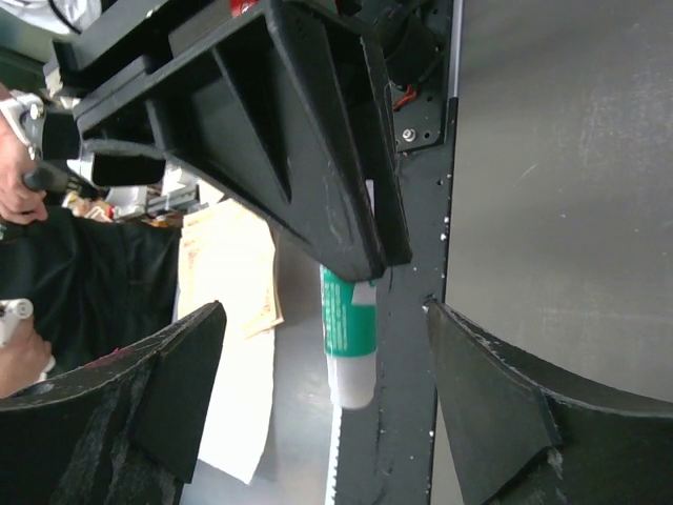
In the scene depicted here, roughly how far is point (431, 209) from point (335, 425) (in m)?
0.26

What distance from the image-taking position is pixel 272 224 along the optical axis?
13.3 cm

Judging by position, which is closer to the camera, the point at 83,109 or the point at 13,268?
the point at 83,109

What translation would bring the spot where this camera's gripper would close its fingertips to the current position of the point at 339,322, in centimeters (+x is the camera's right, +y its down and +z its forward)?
(0.5, 0.2, -1.0)

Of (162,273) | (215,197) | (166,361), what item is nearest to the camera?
(166,361)

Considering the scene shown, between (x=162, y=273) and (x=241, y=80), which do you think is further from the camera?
(x=162, y=273)

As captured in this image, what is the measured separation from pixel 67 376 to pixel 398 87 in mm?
444

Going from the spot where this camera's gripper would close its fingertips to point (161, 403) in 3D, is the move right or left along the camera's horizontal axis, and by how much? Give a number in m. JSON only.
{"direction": "left", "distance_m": 0.036}

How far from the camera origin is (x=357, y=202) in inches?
4.66

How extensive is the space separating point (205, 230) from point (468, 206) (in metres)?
0.46

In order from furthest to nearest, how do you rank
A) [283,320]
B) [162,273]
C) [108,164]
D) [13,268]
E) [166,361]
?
1. [162,273]
2. [13,268]
3. [283,320]
4. [108,164]
5. [166,361]

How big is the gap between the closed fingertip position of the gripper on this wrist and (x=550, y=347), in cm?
24.8

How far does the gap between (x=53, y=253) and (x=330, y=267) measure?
0.87 meters

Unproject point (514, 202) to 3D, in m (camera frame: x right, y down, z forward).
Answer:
(0.155, -0.047, 0.358)

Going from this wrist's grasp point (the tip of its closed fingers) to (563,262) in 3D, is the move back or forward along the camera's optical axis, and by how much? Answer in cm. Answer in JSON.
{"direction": "forward", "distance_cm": 17.4}

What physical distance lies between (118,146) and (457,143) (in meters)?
0.34

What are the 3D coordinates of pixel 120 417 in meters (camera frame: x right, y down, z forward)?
(-0.040, 0.030, 0.075)

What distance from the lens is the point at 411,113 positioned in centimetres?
44.3

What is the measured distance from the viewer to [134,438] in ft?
0.26

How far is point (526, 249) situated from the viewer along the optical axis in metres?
0.34

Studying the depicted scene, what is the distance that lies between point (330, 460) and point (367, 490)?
58mm

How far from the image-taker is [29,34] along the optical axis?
164.06 inches

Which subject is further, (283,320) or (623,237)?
(283,320)

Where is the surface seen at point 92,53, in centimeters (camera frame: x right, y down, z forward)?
(-8.0, -6.6, 13.3)

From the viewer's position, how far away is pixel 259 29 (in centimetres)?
10.6

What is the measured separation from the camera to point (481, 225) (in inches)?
14.86

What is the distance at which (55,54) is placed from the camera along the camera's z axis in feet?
0.44
